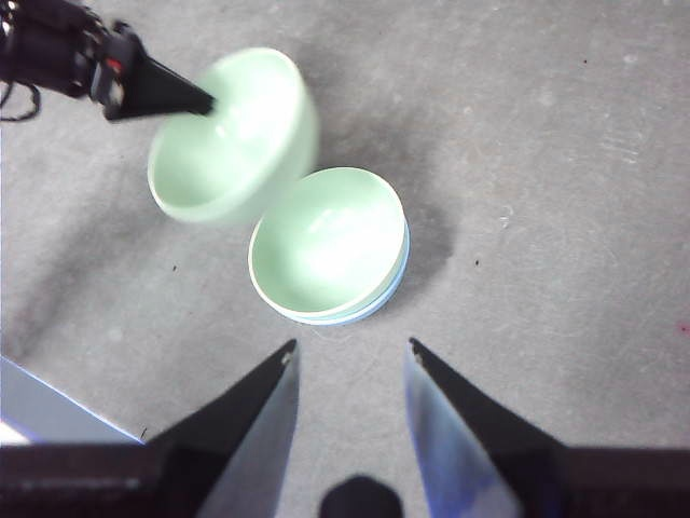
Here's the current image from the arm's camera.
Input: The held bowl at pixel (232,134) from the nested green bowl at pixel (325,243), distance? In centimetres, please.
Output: approx. 14.3cm
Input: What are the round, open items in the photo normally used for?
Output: Holding food
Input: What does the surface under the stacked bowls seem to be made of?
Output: Concrete or something similar
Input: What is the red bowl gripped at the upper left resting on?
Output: That bowl is pale green, and it's being held up.
